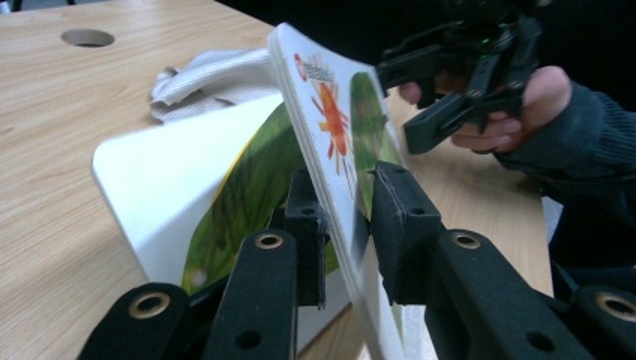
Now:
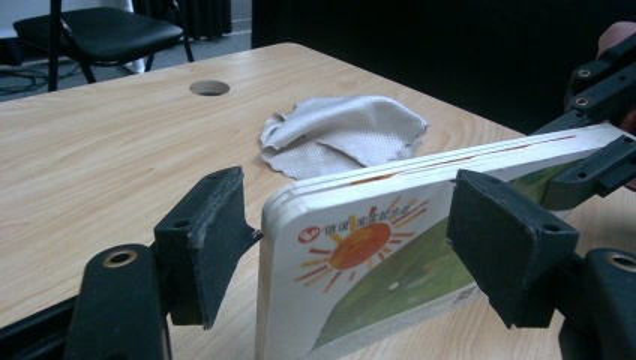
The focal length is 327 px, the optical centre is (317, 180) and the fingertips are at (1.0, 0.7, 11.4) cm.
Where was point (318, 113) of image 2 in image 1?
[214, 65]
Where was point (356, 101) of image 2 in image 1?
[254, 53]
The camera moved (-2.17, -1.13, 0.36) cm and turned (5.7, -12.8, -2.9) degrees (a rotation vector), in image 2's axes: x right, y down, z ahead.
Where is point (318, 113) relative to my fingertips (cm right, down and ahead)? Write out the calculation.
Same point in image 1: (214, 65)
Lens distortion: small, but the point shifts too little to triangulate reliably
Estimated depth ≈ 30.8 cm
Right of the camera = (x - centre x) · depth / focal length = (318 - 317) · 30.8 / 327 = 0.1 cm
Down from the camera = (y - centre y) · depth / focal length = (113 - 180) · 30.8 / 327 = -6.3 cm
Offset = (right, down, depth) - fingertips = (0.1, -6.3, 30.8) - (1.0, 0.7, 11.4) = (-0.9, -7.0, 19.4) cm
If I closed now, would that point be between the fingertips? no
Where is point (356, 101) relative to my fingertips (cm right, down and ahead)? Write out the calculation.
Same point in image 1: (254, 53)
Lens distortion: small
Corrected for the turn = (254, 53) rotated by (-5.7, 12.8, 2.9) degrees = (334, 90)
Parallax in x = 334 - 356 = -22 px
Pixels from centre = 334 - 317 = 17 px
Depth = (focal length · move right - pixels from centre · move ahead) / parallax = (327 · (-2.17) - 17 · 0.36) / (-22) = (-709.59 - 6.12) / (-22) = -715.71 / (-22) = 32.5 cm
Right of the camera = (x - centre x) · depth / focal length = (356 - 317) · 32.5 / 327 = 3.9 cm
Down from the camera = (y - centre y) · depth / focal length = (101 - 180) · 32.5 / 327 = -7.9 cm
Offset = (right, down, depth) - fingertips = (3.9, -7.9, 32.5) - (1.0, 0.7, 11.4) = (2.9, -8.6, 21.1) cm
If I closed now, would that point be between the fingertips? no
